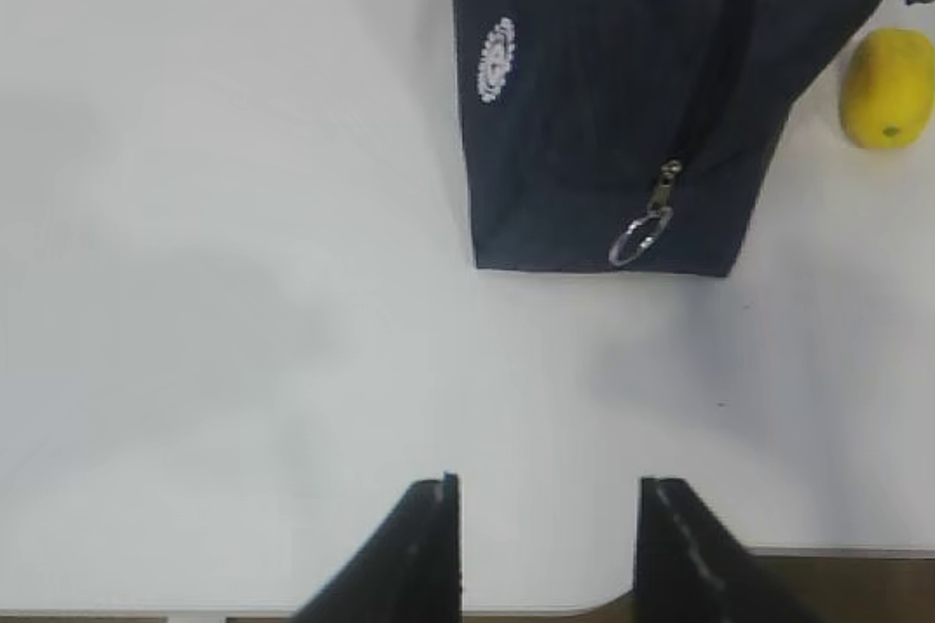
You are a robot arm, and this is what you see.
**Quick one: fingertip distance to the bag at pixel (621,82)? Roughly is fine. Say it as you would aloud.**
twenty-three centimetres

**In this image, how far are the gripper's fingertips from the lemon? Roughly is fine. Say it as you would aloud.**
forty-one centimetres

